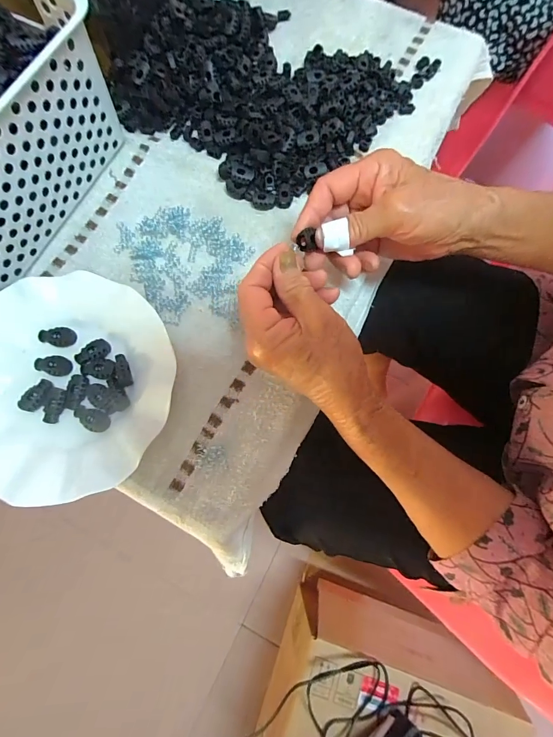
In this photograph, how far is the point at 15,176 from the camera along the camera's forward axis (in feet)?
0.90

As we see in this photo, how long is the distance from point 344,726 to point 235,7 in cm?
87.6

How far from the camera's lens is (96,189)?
354mm

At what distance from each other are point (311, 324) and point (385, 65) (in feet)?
1.15

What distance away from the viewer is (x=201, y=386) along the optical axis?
1.006 ft

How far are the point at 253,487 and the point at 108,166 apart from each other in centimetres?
34.2

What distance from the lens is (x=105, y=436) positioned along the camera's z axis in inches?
11.25

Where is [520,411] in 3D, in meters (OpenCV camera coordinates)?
(0.210, 0.037, 0.307)

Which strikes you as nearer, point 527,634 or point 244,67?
point 527,634

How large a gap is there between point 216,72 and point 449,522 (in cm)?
47.3

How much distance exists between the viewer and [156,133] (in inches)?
14.60

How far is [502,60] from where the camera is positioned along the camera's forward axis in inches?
22.70

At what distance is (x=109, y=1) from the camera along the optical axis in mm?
325

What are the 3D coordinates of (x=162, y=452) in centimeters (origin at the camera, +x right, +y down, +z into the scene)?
(-9.4, 6.9, 29.3)

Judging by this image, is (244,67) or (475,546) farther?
(244,67)

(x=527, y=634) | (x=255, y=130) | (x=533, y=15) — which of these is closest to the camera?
(x=527, y=634)

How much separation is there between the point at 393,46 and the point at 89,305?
0.44 metres

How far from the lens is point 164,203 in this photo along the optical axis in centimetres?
35.1

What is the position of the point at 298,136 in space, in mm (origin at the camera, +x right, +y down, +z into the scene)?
(21, -223, 341)

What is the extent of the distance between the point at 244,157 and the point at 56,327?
0.24m

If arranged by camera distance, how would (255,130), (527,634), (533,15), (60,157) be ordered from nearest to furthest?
(527,634) < (60,157) < (255,130) < (533,15)

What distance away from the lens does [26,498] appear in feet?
0.86

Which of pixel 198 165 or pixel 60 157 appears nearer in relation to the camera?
pixel 60 157
